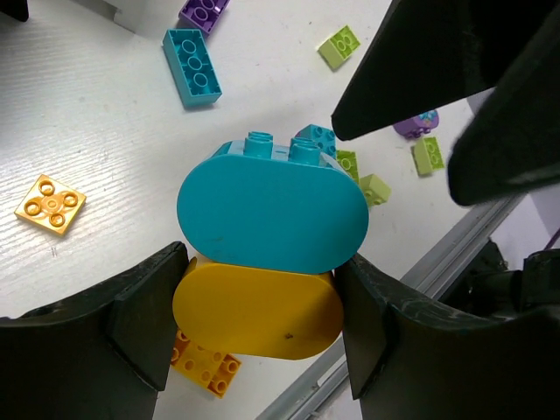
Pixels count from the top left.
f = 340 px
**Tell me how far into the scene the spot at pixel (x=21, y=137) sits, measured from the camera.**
About 25 cm from the camera.

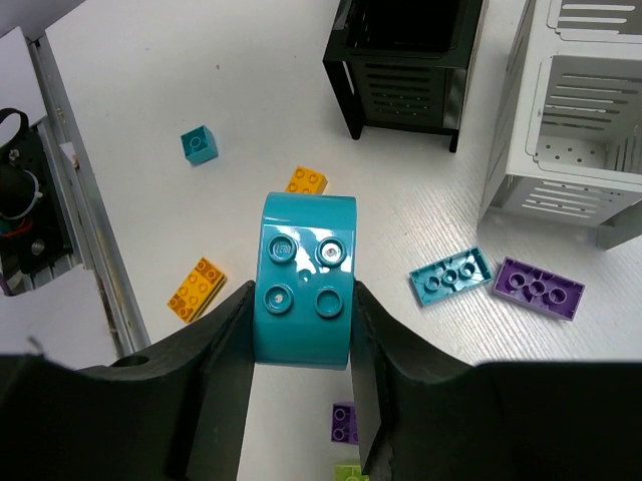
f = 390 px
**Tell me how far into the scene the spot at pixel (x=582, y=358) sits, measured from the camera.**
About 32 cm from the camera.

